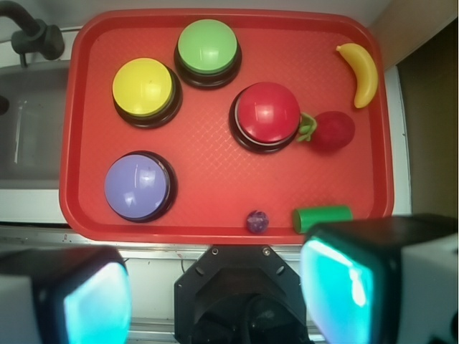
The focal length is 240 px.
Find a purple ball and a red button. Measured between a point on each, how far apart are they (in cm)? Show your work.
Purple ball: at (257, 221), depth ~ 27.2 cm
Red button: at (267, 113), depth ~ 25.7 cm
Offset in the image plane ~ 12.1 cm
Depth offset = 27.2 - 25.7 = 1.5 cm
Total distance = sqrt(offset in the image plane**2 + depth offset**2) = sqrt(12.1**2 + 1.5**2) = 12.2 cm
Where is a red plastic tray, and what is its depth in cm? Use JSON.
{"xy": [215, 179], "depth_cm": 29.3}
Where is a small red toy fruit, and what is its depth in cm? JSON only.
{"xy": [330, 131], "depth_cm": 26.0}
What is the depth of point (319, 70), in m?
0.306
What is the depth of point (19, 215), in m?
0.288
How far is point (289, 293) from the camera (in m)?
0.271
